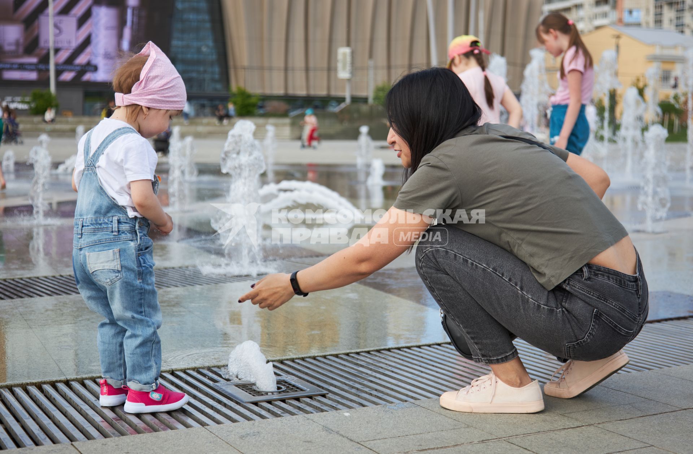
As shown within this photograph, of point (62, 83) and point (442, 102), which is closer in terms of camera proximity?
point (442, 102)

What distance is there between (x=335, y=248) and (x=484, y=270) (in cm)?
414

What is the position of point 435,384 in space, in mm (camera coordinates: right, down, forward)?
(377, 666, 3240)

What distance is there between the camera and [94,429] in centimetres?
265

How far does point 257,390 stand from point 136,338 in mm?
569

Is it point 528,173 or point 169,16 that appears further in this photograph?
point 169,16

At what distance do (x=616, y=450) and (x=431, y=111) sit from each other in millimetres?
1263

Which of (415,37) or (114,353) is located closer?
(114,353)

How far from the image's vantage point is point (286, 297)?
104 inches

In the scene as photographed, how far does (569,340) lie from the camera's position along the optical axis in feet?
8.72

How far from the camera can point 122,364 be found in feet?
9.56

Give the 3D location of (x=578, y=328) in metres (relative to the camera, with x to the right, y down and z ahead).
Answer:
(0.80, 0.35, 2.63)

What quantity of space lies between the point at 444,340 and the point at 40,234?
15.8ft

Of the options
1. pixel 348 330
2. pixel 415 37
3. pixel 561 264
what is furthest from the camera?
pixel 415 37

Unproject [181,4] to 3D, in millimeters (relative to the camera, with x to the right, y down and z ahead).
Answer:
(-13180, -17694, 60906)

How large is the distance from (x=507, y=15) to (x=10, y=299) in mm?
70876

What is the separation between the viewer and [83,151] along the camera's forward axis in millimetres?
2867

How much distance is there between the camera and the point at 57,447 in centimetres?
242

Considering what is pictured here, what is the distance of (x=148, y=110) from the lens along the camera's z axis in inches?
115

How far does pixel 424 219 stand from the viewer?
8.48 ft

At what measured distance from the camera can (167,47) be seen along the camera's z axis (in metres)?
59.3

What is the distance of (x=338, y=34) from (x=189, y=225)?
59.8m

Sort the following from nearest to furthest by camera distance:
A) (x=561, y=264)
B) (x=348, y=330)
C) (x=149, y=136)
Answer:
(x=561, y=264) < (x=149, y=136) < (x=348, y=330)
